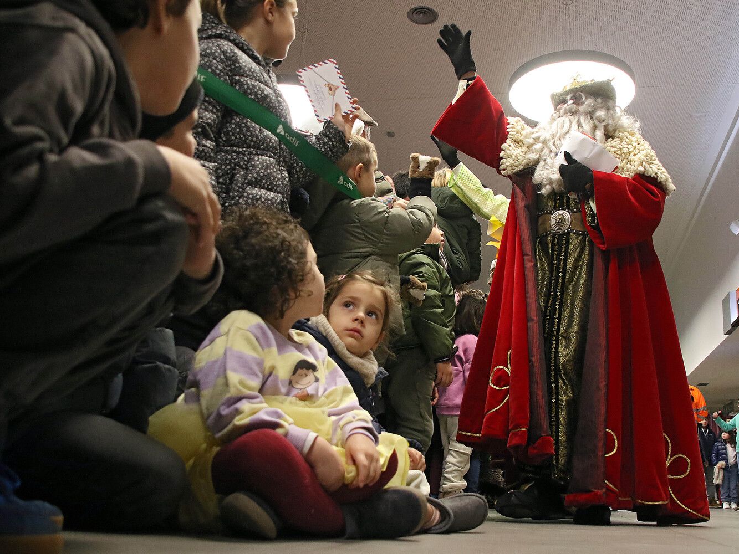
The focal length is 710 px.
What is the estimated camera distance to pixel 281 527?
1235mm

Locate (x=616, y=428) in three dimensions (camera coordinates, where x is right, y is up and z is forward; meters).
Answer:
(0.86, -0.53, 2.48)

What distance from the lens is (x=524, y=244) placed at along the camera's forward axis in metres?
2.76

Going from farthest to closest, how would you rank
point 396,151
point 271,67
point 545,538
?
point 396,151 → point 271,67 → point 545,538

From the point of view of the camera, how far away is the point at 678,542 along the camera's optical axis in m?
1.54

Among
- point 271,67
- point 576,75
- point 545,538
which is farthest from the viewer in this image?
point 576,75

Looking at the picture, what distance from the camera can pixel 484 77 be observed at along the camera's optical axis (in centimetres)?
655

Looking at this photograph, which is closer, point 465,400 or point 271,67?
point 271,67

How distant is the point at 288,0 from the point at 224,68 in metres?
0.41

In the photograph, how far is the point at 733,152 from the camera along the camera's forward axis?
742cm

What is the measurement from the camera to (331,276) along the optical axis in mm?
2369

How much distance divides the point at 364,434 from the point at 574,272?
5.21 feet

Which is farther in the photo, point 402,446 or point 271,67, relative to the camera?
point 271,67

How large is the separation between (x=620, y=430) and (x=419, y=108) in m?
5.17

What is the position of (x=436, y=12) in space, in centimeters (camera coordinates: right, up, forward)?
(52, 205, 554)

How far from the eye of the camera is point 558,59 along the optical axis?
450 centimetres

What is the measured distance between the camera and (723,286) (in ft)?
30.5

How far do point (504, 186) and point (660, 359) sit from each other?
6.50 metres

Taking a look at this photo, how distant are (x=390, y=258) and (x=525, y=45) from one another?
413cm

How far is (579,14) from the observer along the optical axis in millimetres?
5497

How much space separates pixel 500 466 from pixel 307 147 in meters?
1.48

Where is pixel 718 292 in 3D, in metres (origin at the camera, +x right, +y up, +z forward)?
(4.72, -0.21, 9.59)
